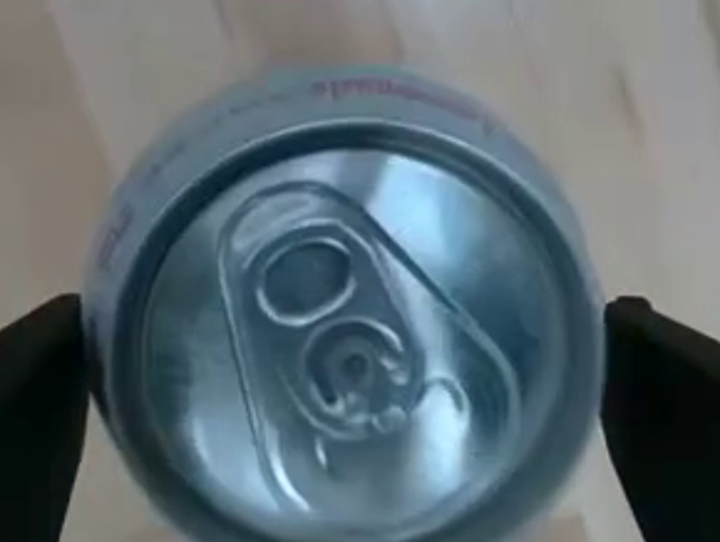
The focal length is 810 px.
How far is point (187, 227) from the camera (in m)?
0.086
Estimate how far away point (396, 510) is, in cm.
8.6
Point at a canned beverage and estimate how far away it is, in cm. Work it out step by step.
Location: (348, 331)
Opposite edges: (92, 353), (599, 307)
Apparent span = √((599 - 92)² + (353 - 307)²) = 509 px
Real span ≈ 5.5 cm
Distance from the camera = focal length × real span / apparent span = 810 × 5.5 / 509 = 8.8 cm
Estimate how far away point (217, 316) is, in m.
0.086
